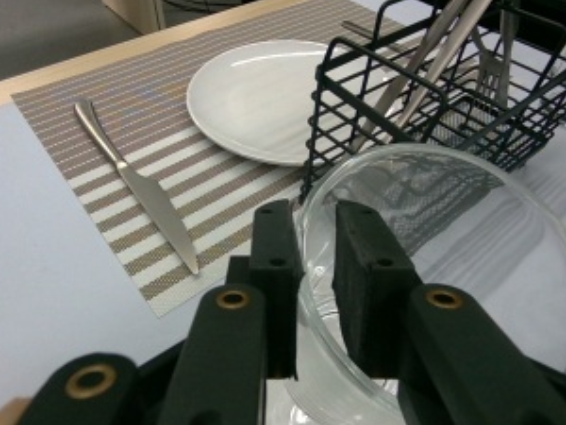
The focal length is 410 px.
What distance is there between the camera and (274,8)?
0.558 metres

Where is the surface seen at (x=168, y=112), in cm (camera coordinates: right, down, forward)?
(-10.9, -9.5, 38.7)

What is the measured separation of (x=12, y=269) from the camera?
0.886ft

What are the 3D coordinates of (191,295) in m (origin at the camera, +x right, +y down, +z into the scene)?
(-0.059, 0.053, 0.263)

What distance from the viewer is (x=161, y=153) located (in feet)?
1.144

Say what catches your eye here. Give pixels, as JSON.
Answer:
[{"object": "clear glass", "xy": [506, 276]}]

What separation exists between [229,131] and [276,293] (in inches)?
11.77

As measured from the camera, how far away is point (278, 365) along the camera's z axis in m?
0.081

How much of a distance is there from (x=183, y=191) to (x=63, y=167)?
4.19 inches

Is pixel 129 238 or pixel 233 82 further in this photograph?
pixel 233 82

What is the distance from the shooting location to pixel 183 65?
1.459 feet

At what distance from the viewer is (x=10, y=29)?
187.3 cm

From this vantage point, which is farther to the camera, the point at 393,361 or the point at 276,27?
the point at 276,27

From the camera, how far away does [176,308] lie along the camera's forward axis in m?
0.257

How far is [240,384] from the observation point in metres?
0.053

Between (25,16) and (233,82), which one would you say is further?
(25,16)

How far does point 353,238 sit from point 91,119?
349 millimetres

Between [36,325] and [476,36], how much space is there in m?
0.342
